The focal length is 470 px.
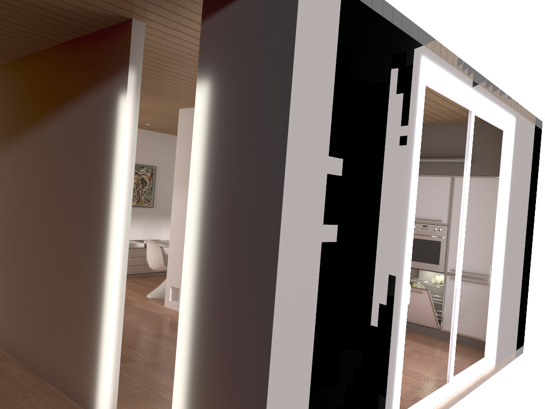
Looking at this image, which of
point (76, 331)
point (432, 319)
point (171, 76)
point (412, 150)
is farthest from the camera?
point (432, 319)

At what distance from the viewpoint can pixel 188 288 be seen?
263 cm

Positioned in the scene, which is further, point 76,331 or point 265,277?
point 76,331

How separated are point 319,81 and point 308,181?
19.8 inches

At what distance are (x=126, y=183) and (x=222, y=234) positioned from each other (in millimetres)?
1051

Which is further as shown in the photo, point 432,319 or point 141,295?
point 141,295

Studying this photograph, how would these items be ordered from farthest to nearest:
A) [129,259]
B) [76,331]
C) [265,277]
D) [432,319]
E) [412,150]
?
[129,259] > [432,319] > [76,331] > [412,150] > [265,277]

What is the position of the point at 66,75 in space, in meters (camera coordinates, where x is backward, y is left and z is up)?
(-3.73, 1.63, 1.02)

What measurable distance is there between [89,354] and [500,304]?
4.06 m

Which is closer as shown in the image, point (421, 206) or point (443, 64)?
point (443, 64)

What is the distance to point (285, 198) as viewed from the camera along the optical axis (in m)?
2.22

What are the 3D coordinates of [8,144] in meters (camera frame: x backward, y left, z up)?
(-4.47, 2.50, 0.57)

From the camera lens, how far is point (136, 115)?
320cm

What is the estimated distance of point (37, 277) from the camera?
154 inches

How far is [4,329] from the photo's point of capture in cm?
434

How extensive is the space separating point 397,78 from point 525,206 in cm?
343

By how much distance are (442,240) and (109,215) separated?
13.9 feet

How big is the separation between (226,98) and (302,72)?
0.45 m

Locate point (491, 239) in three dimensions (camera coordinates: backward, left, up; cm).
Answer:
(-556, -258, -41)

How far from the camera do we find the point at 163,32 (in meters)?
3.37

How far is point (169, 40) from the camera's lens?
353 centimetres

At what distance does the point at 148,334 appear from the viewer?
5.16 meters

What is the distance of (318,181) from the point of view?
2.41 m
